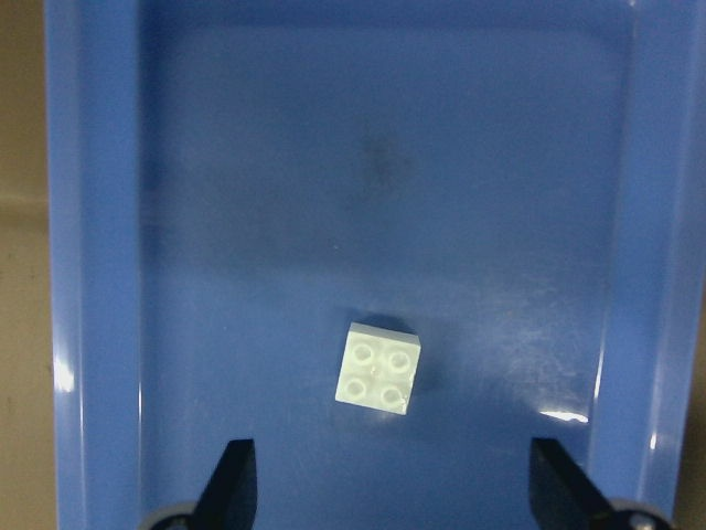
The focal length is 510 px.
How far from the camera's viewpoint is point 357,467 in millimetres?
251

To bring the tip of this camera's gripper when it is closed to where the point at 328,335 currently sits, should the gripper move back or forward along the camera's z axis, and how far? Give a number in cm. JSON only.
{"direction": "forward", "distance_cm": 8.4}

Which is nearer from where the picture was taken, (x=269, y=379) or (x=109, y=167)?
(x=109, y=167)

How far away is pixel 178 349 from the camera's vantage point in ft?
0.819

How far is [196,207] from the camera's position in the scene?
9.49 inches

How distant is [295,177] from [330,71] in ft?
0.164

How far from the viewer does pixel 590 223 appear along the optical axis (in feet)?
0.760

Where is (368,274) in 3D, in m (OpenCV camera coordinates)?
(0.006, 0.003, 0.240)

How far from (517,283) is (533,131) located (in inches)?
2.69

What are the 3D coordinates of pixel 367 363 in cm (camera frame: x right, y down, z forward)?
(0.5, 4.3, 22.6)

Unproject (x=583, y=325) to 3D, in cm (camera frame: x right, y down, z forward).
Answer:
(10.5, 2.7, 23.7)

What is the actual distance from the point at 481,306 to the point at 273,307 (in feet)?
0.323

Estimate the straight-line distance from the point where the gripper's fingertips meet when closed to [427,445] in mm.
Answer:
95

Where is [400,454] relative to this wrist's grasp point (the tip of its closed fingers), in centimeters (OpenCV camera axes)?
(1.0, 3.4, 8.9)

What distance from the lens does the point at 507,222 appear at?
23.4 centimetres

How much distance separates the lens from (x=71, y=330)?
0.215 meters

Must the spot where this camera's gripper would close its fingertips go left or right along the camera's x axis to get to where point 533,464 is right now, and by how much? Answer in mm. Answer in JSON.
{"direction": "right", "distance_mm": 38}

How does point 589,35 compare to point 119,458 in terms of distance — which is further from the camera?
point 119,458

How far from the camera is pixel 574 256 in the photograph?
23.4 centimetres

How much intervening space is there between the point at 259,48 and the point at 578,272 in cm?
17.7

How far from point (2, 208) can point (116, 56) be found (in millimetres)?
96

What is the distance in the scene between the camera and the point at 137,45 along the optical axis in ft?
0.758

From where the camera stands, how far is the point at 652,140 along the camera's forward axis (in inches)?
8.42

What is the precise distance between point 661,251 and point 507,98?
91 millimetres

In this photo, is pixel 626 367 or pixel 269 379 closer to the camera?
pixel 626 367
